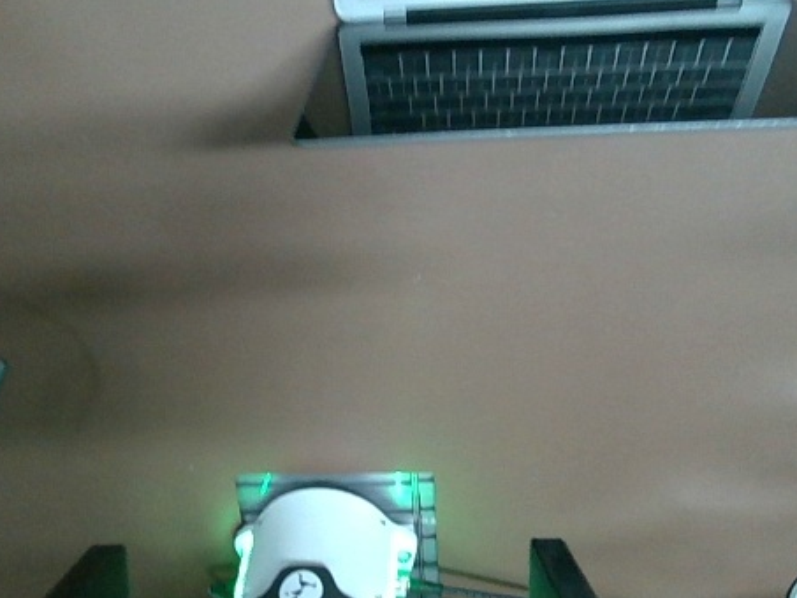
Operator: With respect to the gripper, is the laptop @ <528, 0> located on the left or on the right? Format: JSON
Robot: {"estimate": "right"}
